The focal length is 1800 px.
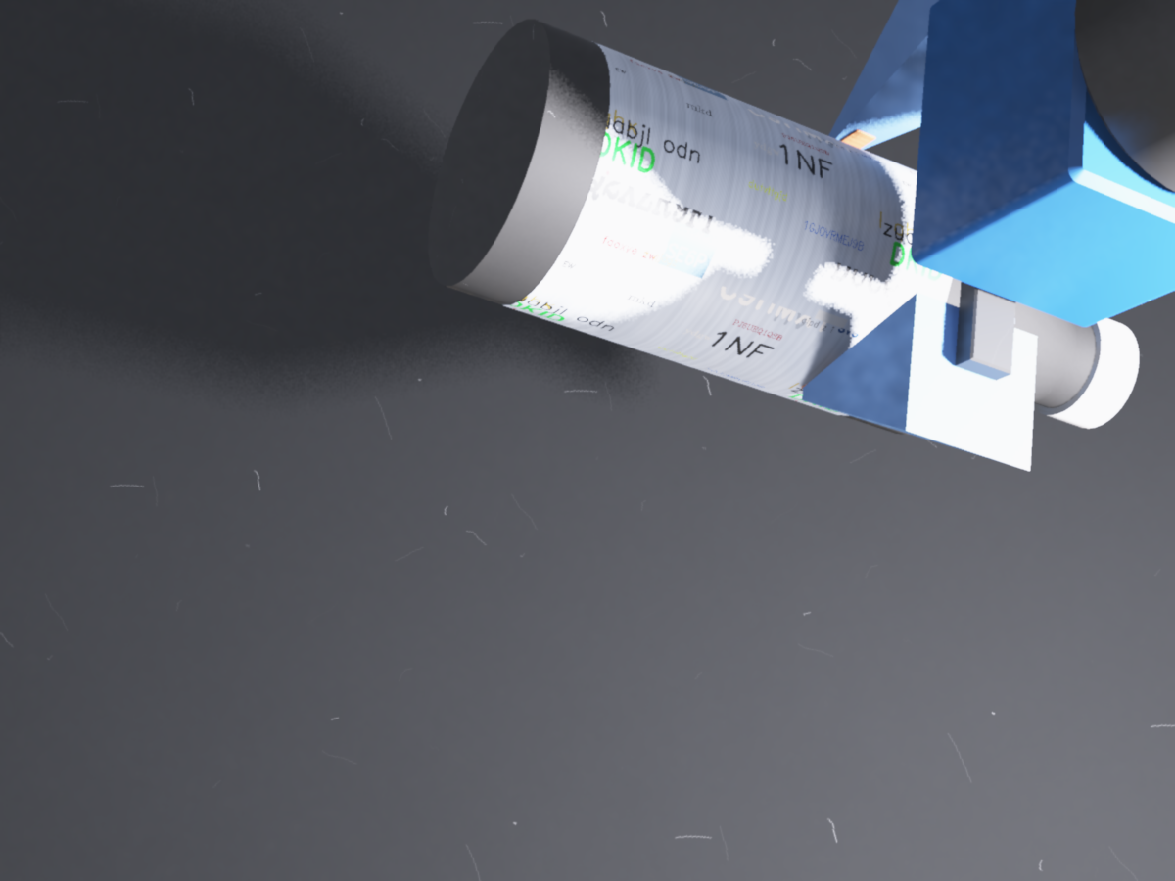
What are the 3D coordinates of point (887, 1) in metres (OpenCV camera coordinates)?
(0.134, -0.197, 0.808)

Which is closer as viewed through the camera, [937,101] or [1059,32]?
[1059,32]

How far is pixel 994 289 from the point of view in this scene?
378 mm

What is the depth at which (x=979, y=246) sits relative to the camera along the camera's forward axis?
361 mm

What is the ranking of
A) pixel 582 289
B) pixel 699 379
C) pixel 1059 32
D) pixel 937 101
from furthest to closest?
pixel 699 379 → pixel 582 289 → pixel 937 101 → pixel 1059 32

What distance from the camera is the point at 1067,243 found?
1.163 ft

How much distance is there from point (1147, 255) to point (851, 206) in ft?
0.279

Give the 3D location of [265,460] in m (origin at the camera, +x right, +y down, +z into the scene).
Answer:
(-0.129, 0.008, 0.721)

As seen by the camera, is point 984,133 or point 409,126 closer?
point 984,133

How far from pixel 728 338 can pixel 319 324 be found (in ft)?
1.156

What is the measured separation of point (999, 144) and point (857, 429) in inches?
14.89

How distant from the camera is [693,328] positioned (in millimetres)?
420

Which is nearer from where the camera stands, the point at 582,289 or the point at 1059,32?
the point at 1059,32

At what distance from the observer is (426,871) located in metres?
0.658

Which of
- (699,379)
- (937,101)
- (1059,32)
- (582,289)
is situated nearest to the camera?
(1059,32)

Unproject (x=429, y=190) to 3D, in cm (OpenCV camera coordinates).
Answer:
(-6.7, -10.7, 76.9)

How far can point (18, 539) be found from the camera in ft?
2.321

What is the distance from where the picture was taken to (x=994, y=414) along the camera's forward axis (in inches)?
15.06

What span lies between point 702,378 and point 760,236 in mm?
325

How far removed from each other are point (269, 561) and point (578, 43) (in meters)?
0.350

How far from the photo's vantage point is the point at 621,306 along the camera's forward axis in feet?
1.356

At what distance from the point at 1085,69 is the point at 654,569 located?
39.6cm

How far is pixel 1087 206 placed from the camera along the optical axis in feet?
1.113
